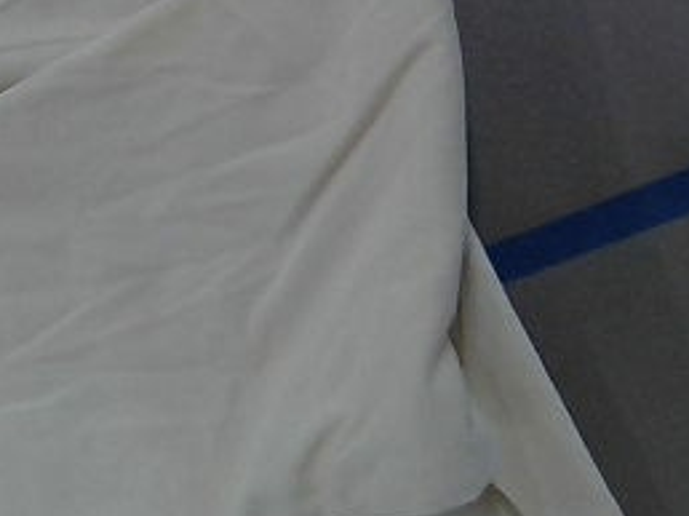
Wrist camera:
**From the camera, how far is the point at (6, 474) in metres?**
0.313

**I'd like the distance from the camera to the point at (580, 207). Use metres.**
0.298

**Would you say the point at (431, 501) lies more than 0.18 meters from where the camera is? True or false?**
true

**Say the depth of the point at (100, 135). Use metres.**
0.315

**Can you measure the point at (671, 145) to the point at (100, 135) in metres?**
0.140

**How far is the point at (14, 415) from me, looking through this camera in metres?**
0.317

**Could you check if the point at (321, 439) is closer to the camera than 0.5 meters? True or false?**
true

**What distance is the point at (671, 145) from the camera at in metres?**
0.295

